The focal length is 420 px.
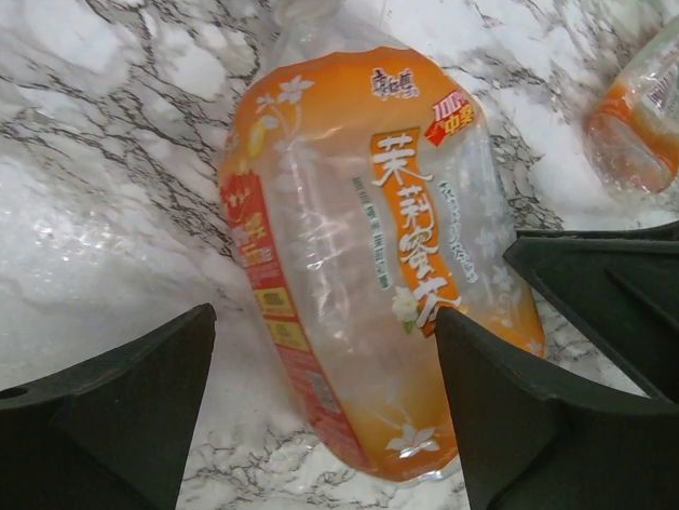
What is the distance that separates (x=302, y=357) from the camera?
13.4 cm

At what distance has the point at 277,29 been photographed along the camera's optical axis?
7.78 inches

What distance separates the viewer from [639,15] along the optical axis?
368 mm

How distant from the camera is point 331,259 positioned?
0.424 feet

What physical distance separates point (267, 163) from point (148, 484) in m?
0.09

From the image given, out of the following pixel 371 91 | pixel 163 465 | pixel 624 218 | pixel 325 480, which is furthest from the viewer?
pixel 624 218

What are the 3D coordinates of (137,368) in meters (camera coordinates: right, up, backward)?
(-0.045, -0.026, -0.094)

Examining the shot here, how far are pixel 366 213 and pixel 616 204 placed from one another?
0.29 m

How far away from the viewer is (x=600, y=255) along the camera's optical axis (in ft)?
0.53

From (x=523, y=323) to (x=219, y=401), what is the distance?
0.13m

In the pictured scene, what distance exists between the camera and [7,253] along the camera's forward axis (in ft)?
0.47

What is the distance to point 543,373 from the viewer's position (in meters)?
0.09

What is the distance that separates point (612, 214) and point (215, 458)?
1.081 feet

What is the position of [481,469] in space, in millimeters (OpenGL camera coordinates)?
(34, -51, -99)

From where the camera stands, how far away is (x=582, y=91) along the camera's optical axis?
0.32 meters

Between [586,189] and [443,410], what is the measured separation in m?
0.25

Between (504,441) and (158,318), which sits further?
(158,318)

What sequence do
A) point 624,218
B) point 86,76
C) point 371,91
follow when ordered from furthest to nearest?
point 624,218 → point 86,76 → point 371,91

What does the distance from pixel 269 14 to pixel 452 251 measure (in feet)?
0.45

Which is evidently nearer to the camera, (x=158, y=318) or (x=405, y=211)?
(x=405, y=211)

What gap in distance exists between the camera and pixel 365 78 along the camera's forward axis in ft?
0.44

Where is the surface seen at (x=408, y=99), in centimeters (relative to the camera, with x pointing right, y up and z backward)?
(2.3, 5.2, -14.1)

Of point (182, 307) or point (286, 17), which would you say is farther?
point (286, 17)
